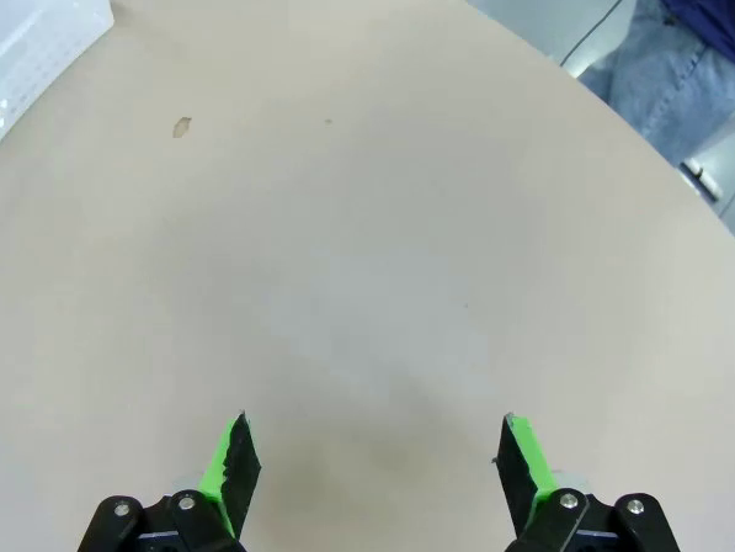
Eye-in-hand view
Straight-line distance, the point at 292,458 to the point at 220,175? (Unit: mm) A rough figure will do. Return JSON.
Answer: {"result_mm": 175}
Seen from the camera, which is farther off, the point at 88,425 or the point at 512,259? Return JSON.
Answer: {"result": "point at 512,259"}
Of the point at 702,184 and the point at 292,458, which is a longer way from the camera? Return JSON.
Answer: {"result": "point at 702,184"}
